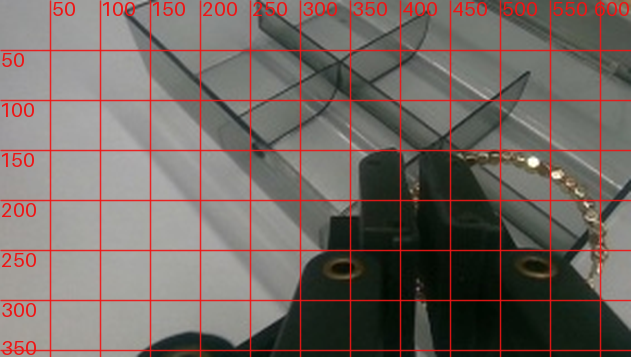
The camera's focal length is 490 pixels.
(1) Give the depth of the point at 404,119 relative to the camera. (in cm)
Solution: 19.6
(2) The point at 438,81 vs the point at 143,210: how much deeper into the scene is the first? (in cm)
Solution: 4.1
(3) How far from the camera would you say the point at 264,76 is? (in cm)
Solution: 24.1
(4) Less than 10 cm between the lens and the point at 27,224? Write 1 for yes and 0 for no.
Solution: 0
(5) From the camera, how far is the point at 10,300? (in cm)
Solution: 17.4
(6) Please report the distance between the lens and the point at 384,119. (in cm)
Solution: 20.9
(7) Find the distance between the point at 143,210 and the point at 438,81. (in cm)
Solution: 14.7
